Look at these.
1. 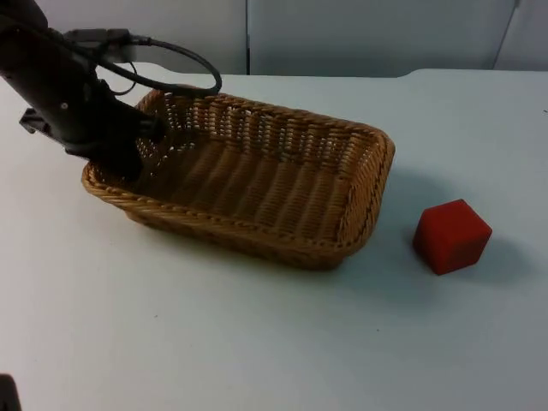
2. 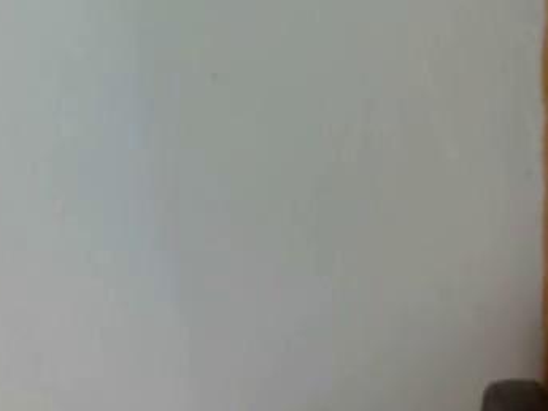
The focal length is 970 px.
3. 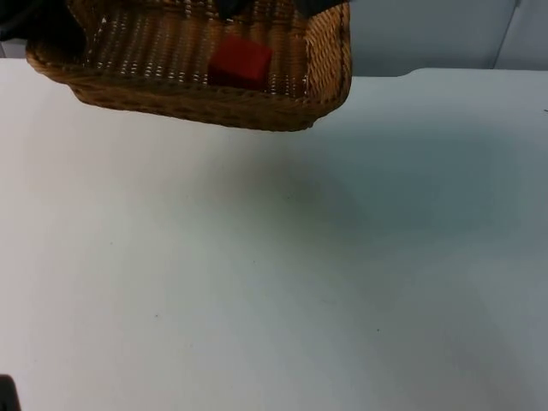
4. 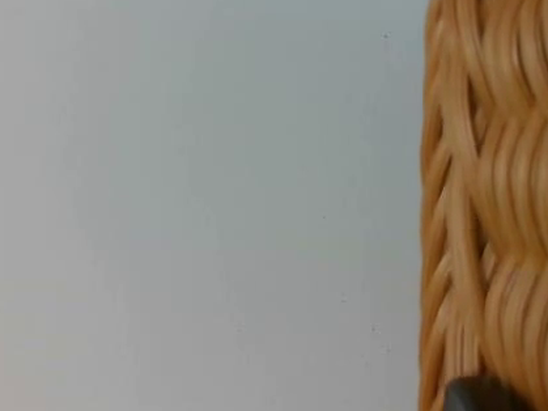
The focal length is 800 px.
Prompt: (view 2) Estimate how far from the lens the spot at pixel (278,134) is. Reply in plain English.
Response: Roughly 0.136 m from the viewpoint.

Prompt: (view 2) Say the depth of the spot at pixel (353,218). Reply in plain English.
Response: Roughly 0.137 m from the viewpoint.

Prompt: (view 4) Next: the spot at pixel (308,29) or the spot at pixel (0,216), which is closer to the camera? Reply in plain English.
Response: It looks like the spot at pixel (0,216) is nearer.

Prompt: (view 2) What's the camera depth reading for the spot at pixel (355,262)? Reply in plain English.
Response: 0.137 m, roughly.

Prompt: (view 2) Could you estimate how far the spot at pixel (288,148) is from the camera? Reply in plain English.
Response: The spot at pixel (288,148) sits about 0.136 m away.

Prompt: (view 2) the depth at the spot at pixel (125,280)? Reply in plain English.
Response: Roughly 0.135 m.

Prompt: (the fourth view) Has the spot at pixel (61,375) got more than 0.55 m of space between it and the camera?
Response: no

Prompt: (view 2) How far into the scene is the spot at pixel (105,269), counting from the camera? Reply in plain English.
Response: Depth: 0.135 m.

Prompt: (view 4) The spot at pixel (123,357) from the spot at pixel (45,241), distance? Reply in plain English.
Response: Straight line: 0.046 m.

